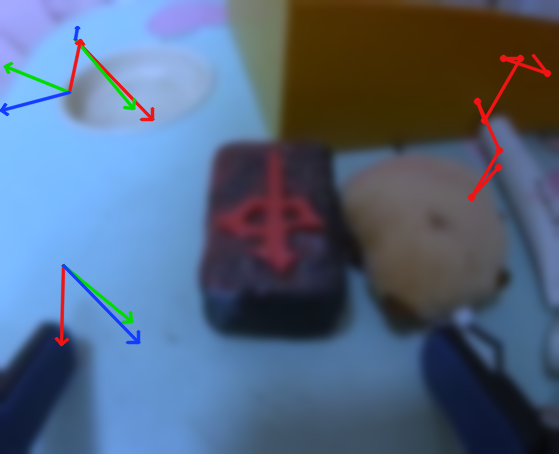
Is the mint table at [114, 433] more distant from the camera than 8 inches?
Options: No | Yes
No
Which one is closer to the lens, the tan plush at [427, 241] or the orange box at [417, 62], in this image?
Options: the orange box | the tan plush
the tan plush
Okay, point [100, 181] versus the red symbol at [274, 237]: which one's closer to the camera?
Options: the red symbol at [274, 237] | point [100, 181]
the red symbol at [274, 237]
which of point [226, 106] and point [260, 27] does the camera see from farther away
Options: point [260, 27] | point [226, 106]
point [226, 106]
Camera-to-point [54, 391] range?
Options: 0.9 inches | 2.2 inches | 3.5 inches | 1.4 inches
3.5 inches
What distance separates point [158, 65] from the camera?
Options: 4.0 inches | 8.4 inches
8.4 inches
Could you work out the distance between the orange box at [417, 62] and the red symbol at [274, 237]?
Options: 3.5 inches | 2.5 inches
3.5 inches
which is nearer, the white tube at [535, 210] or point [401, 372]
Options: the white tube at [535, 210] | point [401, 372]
point [401, 372]
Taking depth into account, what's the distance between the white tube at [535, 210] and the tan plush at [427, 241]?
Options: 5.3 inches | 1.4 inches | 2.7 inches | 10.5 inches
2.7 inches
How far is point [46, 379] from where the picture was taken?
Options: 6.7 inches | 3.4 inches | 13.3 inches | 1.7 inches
3.4 inches
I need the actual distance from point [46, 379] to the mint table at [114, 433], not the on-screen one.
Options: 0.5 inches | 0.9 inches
0.9 inches
